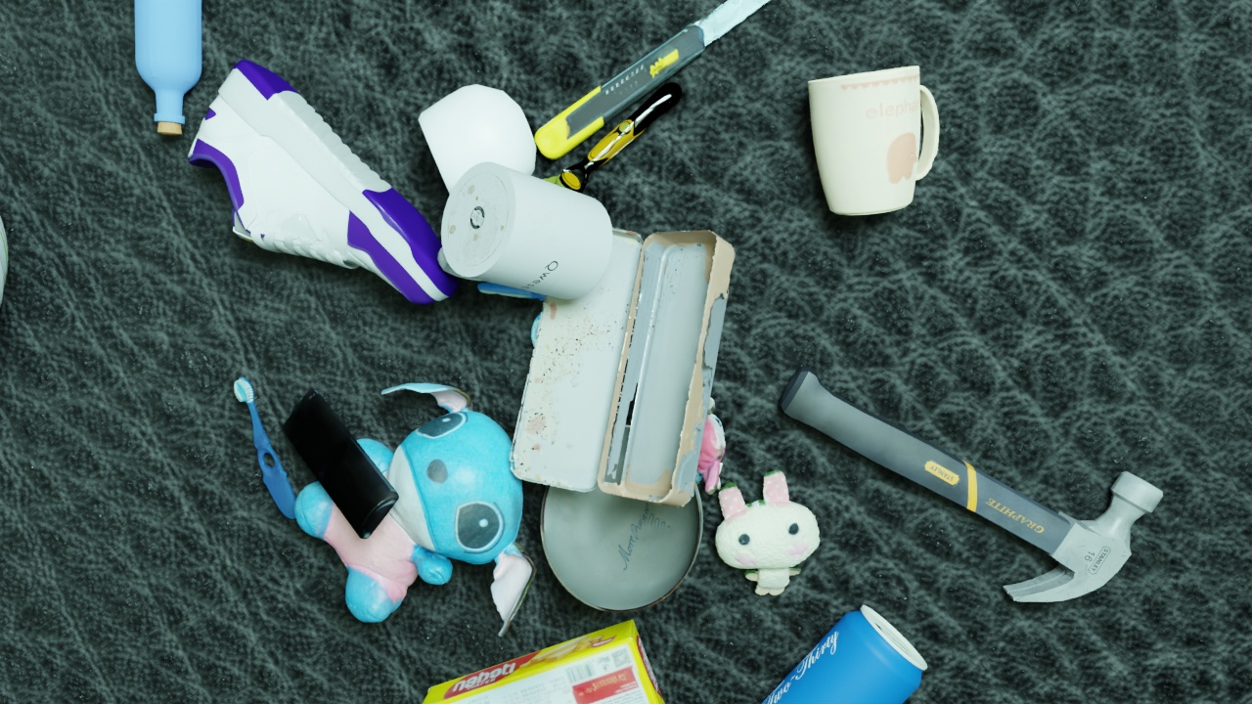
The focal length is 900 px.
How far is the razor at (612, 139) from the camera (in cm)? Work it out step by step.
Edges: (561, 186), (682, 89)
Real size parallel to the image plane: about 12.6 cm
Apparent size = sqrt((682 - 561)^2 + (186 - 89)^2) = 155 px
Distance = focal length * real size / apparent size = 900 * 12.6 / 155 = 73.2 cm
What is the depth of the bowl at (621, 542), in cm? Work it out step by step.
Edges: (539, 532), (702, 532)
Real size parallel to the image plane: about 13.4 cm
Apparent size = 702 - 539 = 163 px
Distance = focal length * real size / apparent size = 900 * 13.4 / 163 = 74.0 cm
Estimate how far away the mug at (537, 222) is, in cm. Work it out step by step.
Edges: (443, 211), (610, 253)
Real size parallel to the image plane: about 13.1 cm
Apparent size = sqrt((610 - 443)^2 + (253 - 211)^2) = 172 px
Distance = focal length * real size / apparent size = 900 * 13.1 / 172 = 68.5 cm
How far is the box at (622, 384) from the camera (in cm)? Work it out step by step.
Edges: (663, 231), (619, 497)
Real size parallel to the image plane: about 21.3 cm
Apparent size = sqrt((663 - 619)^2 + (497 - 231)^2) = 270 px
Distance = focal length * real size / apparent size = 900 * 21.3 / 270 = 71.0 cm
